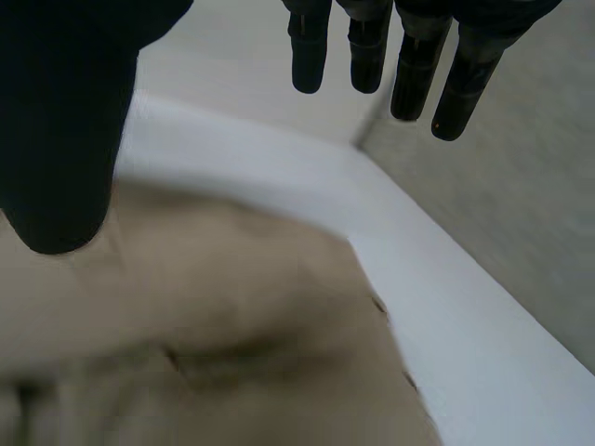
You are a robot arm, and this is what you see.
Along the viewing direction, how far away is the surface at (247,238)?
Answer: about 37.1 cm
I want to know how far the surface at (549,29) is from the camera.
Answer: about 59.2 cm
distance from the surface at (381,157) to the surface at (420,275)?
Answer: about 40.8 cm
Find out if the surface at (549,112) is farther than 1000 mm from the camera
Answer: no
